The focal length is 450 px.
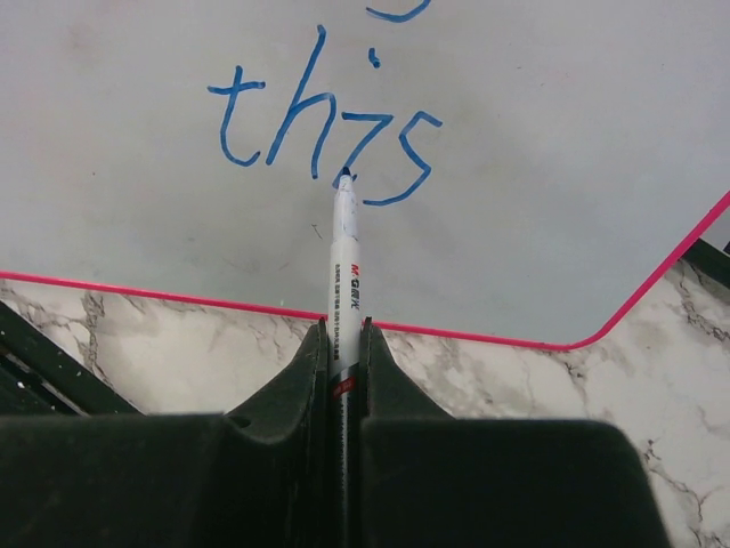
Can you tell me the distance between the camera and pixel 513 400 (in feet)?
0.963

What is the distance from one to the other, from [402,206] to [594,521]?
18.4 cm

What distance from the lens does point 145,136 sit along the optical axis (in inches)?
7.35

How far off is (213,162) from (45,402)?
0.751 feet

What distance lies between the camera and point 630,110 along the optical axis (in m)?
0.164

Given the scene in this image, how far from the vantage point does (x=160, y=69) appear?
0.166 metres

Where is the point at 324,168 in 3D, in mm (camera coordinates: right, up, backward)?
(-19, 46, -192)

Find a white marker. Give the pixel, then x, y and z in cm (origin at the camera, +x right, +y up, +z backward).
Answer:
(343,275), at (-0.7, 0.0, -13.6)

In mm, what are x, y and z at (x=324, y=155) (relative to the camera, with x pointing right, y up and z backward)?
(-18, 51, -188)

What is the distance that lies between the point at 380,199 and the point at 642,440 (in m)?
0.245

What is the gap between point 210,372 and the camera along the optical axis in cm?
29.6

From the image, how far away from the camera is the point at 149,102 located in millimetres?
175

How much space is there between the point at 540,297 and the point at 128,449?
0.787 feet

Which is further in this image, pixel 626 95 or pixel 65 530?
pixel 626 95

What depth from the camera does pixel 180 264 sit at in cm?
24.0

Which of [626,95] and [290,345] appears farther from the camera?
[290,345]

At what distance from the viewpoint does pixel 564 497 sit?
2.9 centimetres
